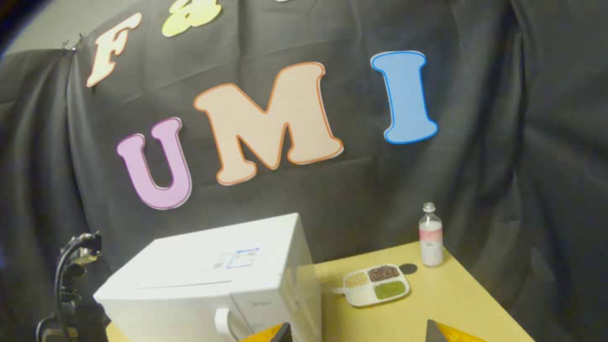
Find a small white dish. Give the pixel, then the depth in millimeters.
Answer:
[374,284], 596 millimeters

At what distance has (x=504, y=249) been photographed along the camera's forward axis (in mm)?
724

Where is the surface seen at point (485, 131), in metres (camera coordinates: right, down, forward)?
(0.537, -0.162, 0.679)

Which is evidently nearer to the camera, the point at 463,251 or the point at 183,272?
the point at 183,272

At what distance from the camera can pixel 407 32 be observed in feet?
2.08

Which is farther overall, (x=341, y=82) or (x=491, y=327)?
(x=341, y=82)

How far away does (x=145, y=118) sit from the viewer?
73.1cm

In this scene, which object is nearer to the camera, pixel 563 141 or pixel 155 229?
pixel 563 141

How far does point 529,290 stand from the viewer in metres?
0.65

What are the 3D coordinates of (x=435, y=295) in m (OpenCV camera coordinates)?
(0.292, 0.315, 0.495)

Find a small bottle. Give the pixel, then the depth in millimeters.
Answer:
(432, 235), 593 millimeters

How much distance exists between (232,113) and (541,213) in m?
1.01

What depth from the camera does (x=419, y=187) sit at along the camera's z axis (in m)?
0.73

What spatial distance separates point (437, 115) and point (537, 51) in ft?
1.49

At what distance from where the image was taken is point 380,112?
69.1 cm

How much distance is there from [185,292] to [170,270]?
0.330 ft

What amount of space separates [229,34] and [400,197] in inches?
29.58

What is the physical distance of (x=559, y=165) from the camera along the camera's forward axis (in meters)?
0.52

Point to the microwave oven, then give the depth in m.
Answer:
(214,288), 0.346 m

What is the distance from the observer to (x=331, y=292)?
0.62 meters
